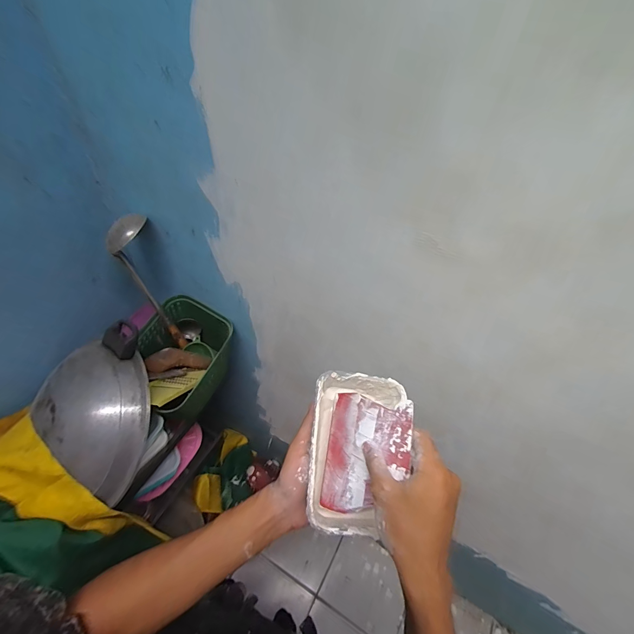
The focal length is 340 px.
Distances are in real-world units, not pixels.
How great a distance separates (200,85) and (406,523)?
49.3 cm

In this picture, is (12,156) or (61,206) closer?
(12,156)

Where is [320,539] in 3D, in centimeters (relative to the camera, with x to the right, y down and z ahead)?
(1.3, 82.7, 125.5)

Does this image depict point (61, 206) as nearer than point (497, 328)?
No

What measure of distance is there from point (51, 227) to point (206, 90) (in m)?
0.372

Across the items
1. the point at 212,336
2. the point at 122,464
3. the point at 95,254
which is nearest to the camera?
the point at 122,464

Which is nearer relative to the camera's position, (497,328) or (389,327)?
(497,328)

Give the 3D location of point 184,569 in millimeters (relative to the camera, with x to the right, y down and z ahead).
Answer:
(-142, 270, 361)

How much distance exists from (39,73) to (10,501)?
0.643 metres

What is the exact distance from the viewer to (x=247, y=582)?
45.55 inches

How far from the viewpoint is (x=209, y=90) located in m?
0.386

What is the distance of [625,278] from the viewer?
29.5 cm

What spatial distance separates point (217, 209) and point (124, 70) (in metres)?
0.310

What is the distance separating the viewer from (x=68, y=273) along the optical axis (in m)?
0.637

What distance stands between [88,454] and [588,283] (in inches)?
27.51

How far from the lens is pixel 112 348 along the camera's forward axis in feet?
1.973

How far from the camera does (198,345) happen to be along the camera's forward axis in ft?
2.551

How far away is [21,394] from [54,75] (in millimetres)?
563

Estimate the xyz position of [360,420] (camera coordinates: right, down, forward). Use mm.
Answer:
(49, 118, 384)

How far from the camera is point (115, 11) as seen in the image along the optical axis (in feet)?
1.674

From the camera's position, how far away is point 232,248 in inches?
22.13

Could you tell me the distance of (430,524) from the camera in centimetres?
28.2

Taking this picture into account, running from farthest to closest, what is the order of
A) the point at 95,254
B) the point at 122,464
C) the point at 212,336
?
the point at 212,336 > the point at 95,254 > the point at 122,464
